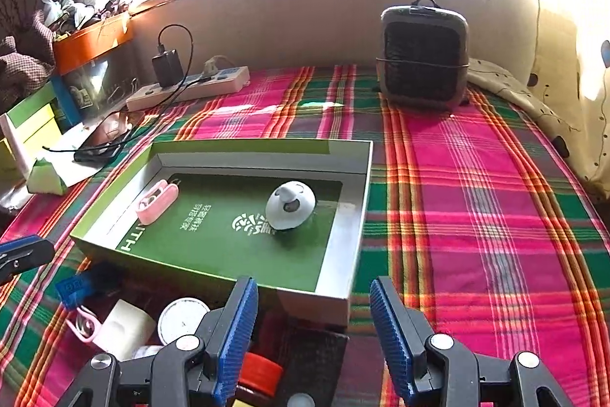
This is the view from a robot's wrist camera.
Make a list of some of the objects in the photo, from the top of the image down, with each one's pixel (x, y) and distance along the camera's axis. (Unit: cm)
- orange planter: [84, 46], 44.5 cm
- black power adapter: [169, 71], 48.3 cm
- white power strip: [229, 81], 46.7 cm
- blue plastic object: [67, 104], 52.1 cm
- white round device: [292, 202], 22.5 cm
- pink plastic clip: [150, 207], 24.8 cm
- green cardboard box: [217, 232], 23.9 cm
- blue plastic object: [103, 277], 19.8 cm
- white round lid: [183, 316], 15.2 cm
- pink plastic clip: [85, 325], 16.5 cm
- white charger: [127, 327], 15.9 cm
- blue plastic object: [399, 358], 7.7 cm

